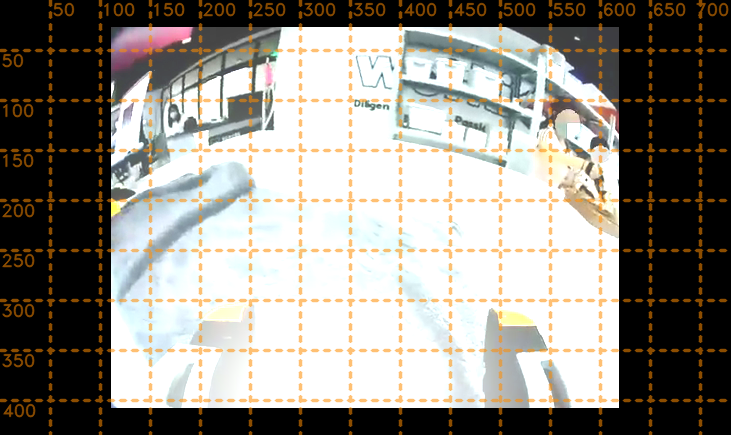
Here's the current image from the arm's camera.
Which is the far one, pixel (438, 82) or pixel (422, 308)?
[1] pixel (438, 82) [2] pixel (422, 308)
[1] pixel (438, 82)
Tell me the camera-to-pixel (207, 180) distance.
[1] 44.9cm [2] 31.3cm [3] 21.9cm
[2] 31.3cm
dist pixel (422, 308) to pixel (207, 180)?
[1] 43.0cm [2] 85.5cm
[1] 43.0cm
